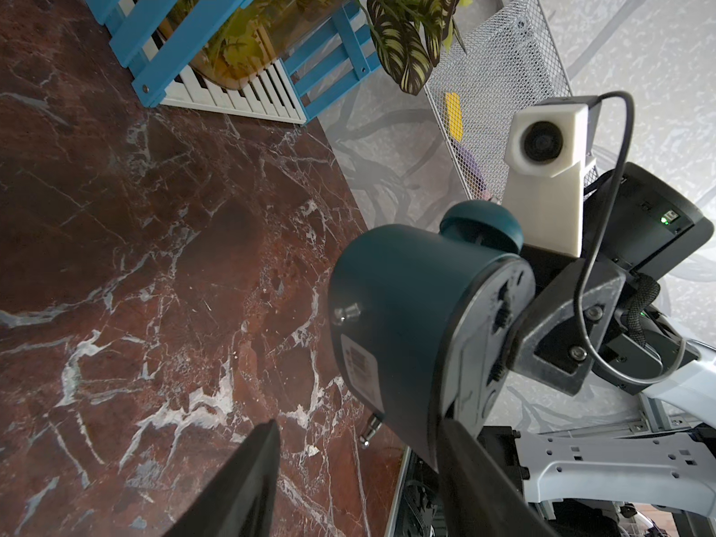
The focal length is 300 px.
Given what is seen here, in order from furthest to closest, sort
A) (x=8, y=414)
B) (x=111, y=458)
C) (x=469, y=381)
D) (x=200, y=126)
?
1. (x=200, y=126)
2. (x=111, y=458)
3. (x=8, y=414)
4. (x=469, y=381)

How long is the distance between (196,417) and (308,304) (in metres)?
0.179

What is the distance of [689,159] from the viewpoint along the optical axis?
1.637ft

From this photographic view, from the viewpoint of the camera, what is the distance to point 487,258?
96 mm

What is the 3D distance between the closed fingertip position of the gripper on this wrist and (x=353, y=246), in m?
0.061

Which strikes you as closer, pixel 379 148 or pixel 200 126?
pixel 200 126

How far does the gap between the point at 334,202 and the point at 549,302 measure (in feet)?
1.479

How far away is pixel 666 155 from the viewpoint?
1.662 feet

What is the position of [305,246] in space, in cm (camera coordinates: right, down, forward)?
(-7.3, -2.8, 42.1)

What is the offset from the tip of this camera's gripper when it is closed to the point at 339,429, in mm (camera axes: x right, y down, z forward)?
(-22, 127, 259)

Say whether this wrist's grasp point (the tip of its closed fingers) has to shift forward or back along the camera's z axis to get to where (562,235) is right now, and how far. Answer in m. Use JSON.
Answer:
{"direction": "forward", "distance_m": 0.082}

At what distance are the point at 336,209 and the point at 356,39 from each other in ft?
0.809

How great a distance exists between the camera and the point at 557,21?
50.7 centimetres

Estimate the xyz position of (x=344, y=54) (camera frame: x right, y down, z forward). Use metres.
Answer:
(-0.021, -0.314, 0.471)

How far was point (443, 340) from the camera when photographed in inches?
3.42

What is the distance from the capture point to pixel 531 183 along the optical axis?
0.179 meters

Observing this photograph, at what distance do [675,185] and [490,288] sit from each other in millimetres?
669

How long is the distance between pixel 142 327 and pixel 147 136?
0.163m

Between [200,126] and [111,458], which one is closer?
[111,458]

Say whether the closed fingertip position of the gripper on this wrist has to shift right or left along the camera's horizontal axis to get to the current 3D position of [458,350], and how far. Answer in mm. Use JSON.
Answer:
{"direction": "right", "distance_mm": 30}

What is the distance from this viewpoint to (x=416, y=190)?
0.660 metres

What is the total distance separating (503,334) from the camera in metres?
0.118

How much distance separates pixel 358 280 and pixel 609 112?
0.646m

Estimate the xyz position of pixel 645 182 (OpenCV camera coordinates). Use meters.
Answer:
(0.195, -0.055, 0.204)

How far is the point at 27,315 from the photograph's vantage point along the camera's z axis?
0.549 ft

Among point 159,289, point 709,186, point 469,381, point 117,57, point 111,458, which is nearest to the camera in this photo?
point 469,381
